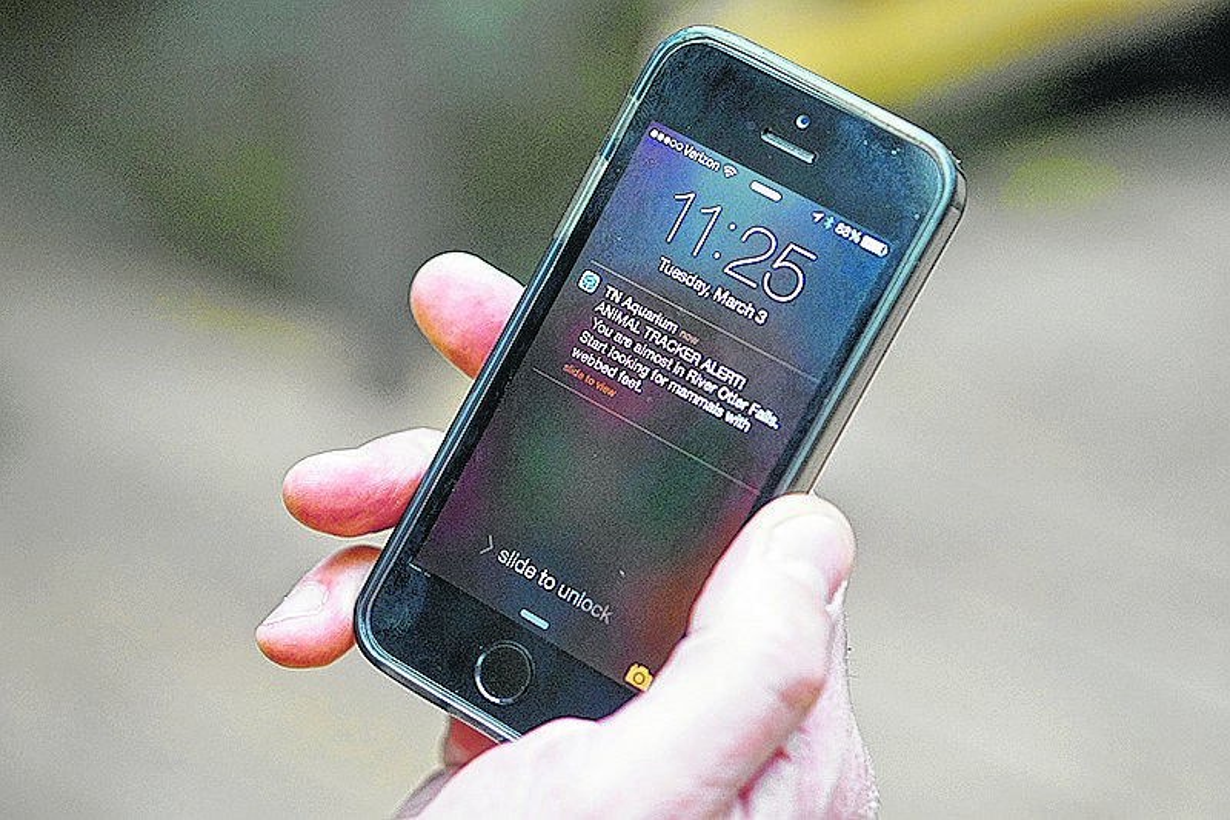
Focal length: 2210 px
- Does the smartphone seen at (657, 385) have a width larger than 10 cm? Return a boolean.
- False
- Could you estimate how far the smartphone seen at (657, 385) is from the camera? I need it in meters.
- Around 0.361 m.
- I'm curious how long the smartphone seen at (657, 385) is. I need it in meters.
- around 0.120 m
